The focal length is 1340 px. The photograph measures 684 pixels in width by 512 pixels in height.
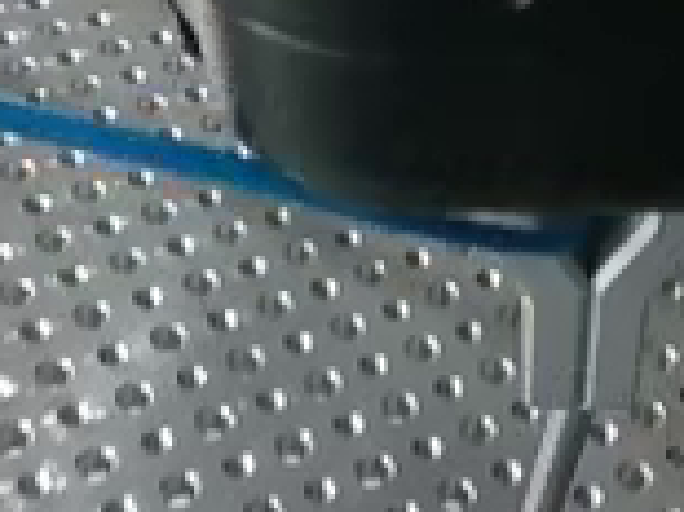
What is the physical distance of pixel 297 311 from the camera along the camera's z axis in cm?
34.7

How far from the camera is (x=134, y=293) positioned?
1.141 ft

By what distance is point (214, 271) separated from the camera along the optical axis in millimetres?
355

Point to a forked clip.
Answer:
[584,328]

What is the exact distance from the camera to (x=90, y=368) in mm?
330

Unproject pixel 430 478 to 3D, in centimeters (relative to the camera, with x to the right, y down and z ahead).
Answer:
(2.1, 5.2, 31.3)

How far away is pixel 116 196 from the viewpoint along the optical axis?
37.1 centimetres

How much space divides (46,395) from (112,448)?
22 mm

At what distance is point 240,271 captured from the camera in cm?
35.8

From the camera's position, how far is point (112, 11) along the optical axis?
0.43 metres

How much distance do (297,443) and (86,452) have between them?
1.90 inches

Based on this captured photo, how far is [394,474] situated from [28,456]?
8.3cm

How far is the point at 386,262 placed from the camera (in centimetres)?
36.2

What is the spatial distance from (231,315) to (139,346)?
2.5cm

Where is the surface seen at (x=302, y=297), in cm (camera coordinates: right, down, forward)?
(-1.0, 1.1, 35.0)
